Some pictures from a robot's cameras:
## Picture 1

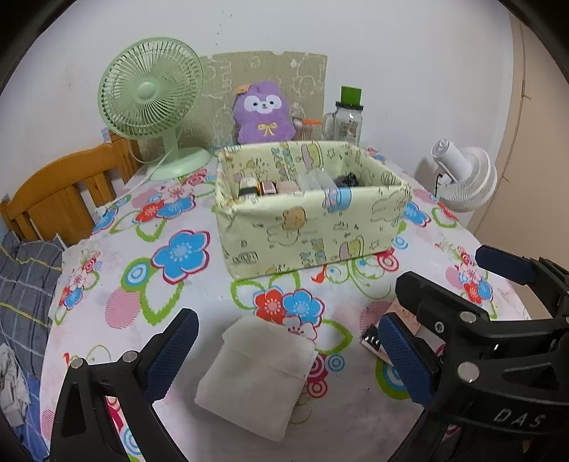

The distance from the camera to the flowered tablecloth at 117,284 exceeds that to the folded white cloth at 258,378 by 76 mm.
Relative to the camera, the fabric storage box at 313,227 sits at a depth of 194 mm.
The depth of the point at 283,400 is 132 mm.
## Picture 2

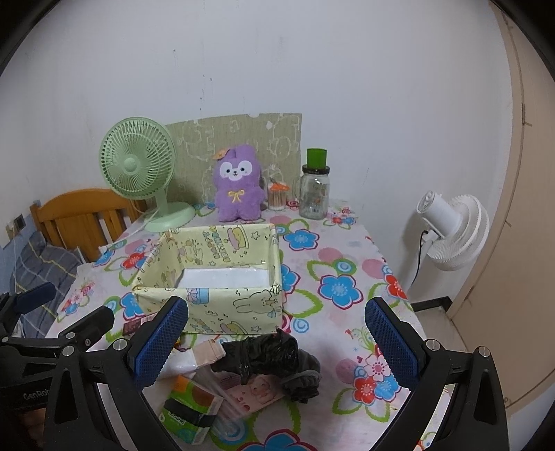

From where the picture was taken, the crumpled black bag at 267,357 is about 196 mm away.
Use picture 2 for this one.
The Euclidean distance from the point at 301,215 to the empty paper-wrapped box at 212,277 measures 318 mm.
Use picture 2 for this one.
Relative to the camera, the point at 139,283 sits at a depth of 240 mm.
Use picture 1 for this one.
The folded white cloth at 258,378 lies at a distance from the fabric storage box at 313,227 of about 135 mm.
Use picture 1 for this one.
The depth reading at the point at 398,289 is 102 mm.
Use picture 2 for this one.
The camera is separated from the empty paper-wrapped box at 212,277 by 375 mm.
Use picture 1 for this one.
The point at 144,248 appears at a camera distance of 265 mm.
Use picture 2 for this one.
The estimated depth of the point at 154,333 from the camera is 72 mm.
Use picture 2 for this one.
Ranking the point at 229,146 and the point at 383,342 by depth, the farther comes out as the point at 229,146.
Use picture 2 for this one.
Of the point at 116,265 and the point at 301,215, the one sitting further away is the point at 301,215.
